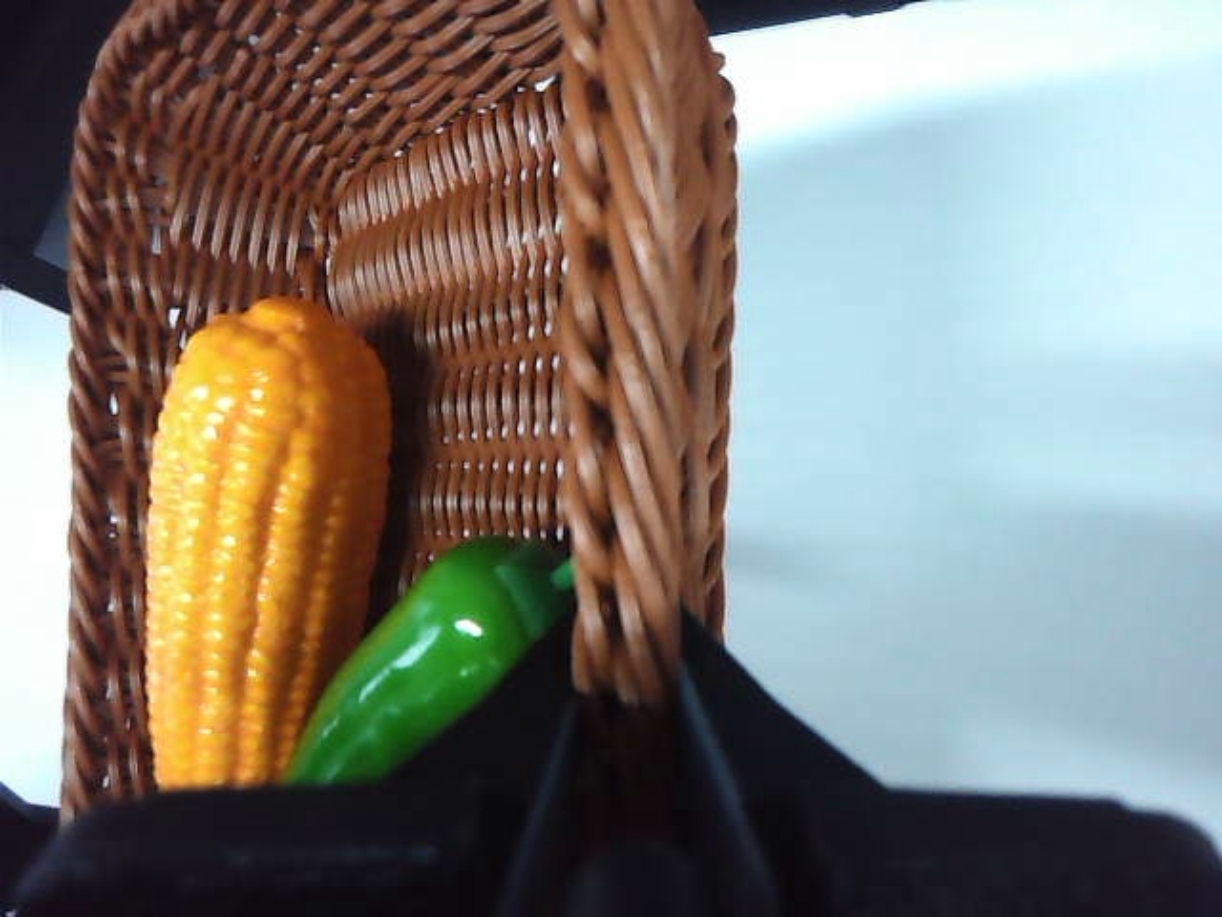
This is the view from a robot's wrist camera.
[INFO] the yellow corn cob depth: 0.182 m.
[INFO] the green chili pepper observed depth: 0.148 m.
